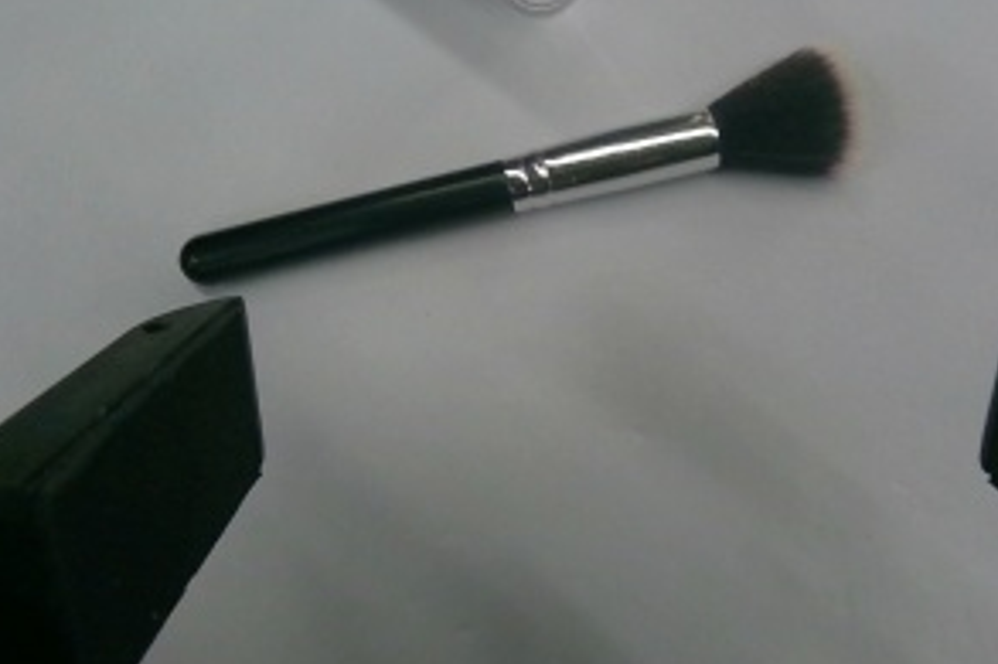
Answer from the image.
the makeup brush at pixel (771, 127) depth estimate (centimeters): 15.8
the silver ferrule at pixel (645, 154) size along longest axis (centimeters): 4.5
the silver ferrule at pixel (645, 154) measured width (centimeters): 1.2
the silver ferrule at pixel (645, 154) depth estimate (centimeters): 15.9
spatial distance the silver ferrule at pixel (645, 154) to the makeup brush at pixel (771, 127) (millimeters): 27
